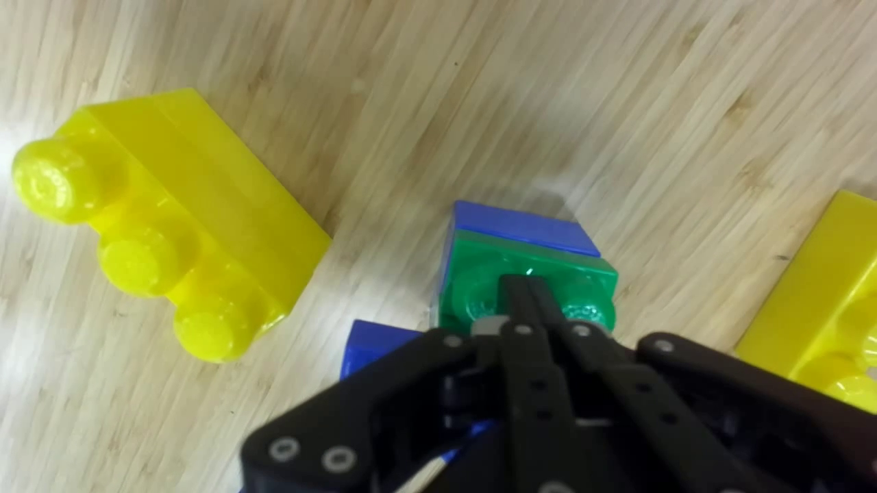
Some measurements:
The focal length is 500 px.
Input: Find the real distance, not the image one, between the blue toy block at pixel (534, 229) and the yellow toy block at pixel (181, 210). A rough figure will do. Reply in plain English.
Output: It comes to 5 inches.
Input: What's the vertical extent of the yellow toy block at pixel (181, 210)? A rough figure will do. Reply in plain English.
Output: Its top is 4 inches up.
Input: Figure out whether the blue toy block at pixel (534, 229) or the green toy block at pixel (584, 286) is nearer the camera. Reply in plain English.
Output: The green toy block is nearer the lens.
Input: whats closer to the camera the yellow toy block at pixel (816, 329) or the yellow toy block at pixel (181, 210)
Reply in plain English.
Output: That would be the yellow toy block at pixel (181, 210).
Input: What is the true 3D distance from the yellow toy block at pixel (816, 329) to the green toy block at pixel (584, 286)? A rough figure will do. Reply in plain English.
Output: I get 5 inches.
